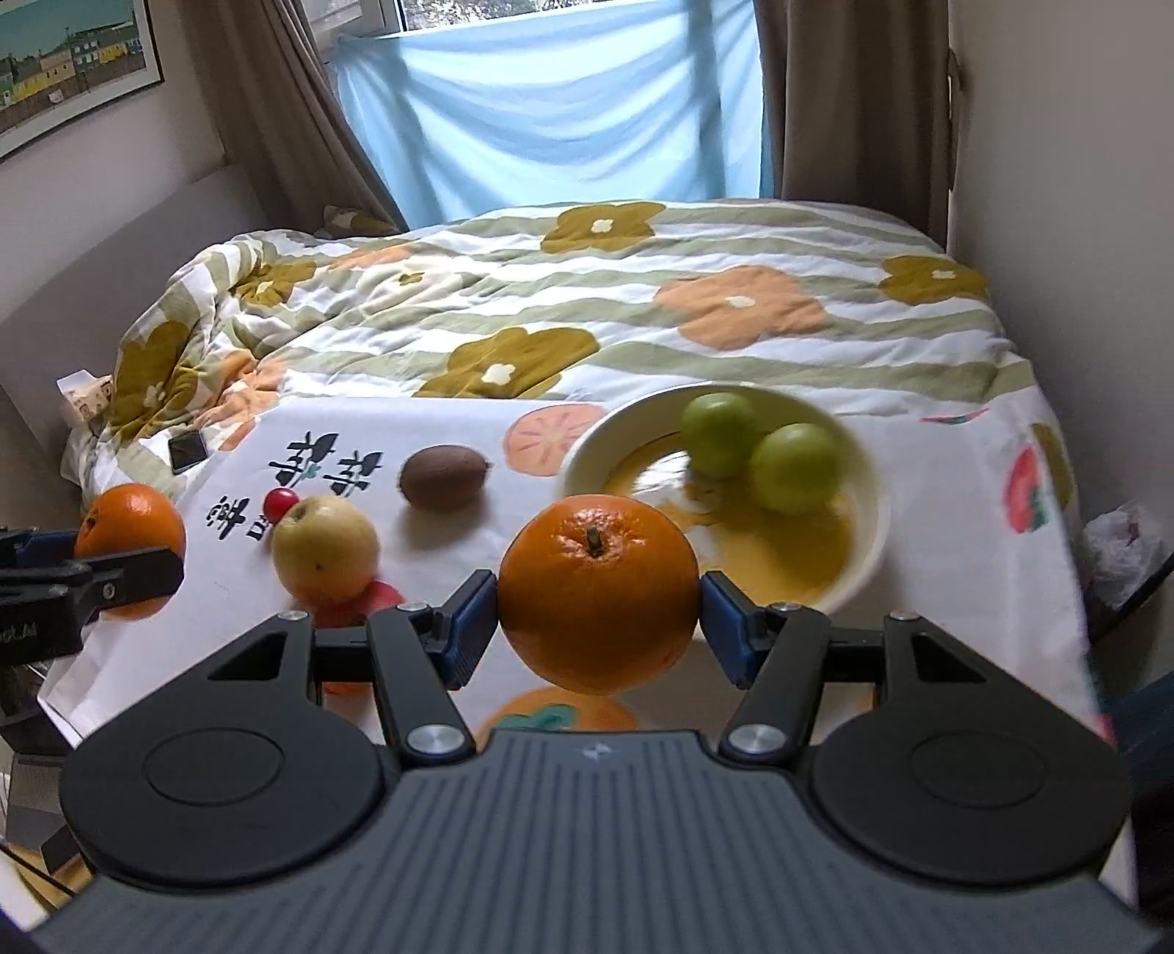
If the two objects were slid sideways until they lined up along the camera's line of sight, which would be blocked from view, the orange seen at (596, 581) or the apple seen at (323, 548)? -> the apple
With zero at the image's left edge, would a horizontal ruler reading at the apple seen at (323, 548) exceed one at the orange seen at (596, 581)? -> no
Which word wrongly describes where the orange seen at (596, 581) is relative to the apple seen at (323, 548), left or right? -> left
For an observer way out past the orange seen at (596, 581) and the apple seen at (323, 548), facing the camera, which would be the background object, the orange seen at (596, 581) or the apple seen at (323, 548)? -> the orange
